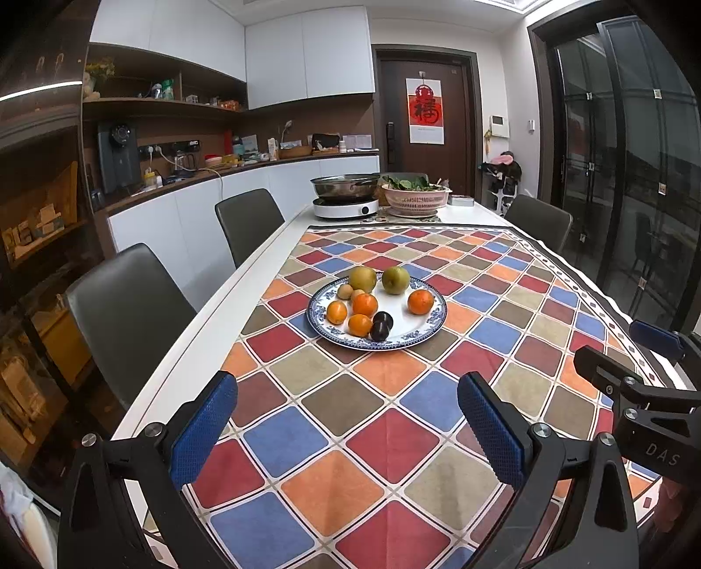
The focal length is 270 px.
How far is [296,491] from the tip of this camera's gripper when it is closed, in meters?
0.159

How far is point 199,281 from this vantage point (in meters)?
1.164

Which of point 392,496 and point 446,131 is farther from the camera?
point 446,131

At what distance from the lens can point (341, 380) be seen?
0.313 meters

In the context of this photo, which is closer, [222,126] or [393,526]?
[393,526]

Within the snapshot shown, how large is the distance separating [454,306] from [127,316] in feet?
2.722

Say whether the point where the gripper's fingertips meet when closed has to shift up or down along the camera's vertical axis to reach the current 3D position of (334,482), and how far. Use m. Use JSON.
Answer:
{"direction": "down", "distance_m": 0.132}

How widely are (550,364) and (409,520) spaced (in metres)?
0.274

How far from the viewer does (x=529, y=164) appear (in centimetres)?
164.0

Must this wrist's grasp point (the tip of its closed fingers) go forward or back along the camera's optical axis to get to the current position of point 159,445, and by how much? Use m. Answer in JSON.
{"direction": "back", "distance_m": 0.075}

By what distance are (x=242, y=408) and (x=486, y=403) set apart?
0.277 metres

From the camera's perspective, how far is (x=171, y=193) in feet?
2.996

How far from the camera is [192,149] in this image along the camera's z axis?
57.21 inches

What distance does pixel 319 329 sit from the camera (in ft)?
1.244

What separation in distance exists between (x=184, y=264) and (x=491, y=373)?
47.66 inches

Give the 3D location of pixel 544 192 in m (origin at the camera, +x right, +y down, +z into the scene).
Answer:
(1.503, -0.802, 1.530)

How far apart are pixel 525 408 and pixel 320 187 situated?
926mm

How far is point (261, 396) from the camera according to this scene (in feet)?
0.964

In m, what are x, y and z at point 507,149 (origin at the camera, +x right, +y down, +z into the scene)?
(1.495, -1.392, 1.915)

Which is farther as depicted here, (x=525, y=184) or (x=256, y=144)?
(x=256, y=144)

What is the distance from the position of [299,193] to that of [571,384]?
2159 mm

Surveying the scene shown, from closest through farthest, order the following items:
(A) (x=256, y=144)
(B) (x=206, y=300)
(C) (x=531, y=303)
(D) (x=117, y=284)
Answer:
(C) (x=531, y=303) → (D) (x=117, y=284) → (B) (x=206, y=300) → (A) (x=256, y=144)

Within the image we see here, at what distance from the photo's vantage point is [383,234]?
78.1 cm

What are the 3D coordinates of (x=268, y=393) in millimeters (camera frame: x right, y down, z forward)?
(-95, 115, 298)

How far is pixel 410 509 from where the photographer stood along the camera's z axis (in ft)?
0.559

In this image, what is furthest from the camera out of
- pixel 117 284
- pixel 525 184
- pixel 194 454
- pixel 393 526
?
pixel 525 184

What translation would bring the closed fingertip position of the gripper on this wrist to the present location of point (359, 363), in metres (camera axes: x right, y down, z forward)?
(0.016, 0.049, 0.204)
